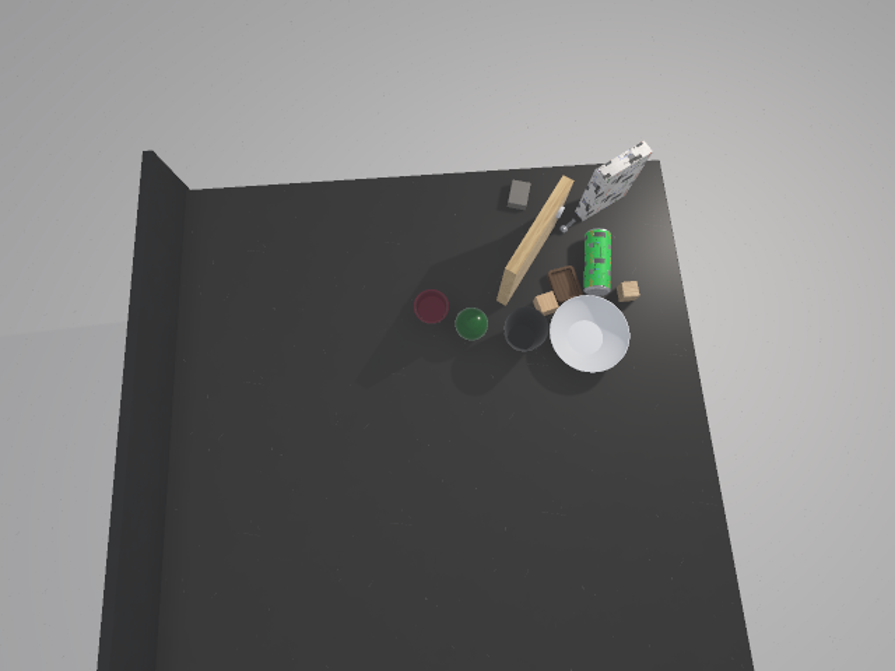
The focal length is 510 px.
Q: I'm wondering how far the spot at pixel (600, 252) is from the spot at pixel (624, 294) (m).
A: 0.10
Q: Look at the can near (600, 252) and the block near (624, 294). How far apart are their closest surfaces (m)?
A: 0.02
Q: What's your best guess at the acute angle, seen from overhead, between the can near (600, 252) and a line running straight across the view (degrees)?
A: 85
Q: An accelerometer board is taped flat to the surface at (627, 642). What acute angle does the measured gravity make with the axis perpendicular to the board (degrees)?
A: 0
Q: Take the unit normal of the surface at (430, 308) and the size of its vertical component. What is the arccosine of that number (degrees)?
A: 0
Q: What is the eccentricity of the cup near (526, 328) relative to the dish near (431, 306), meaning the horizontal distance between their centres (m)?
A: 0.20
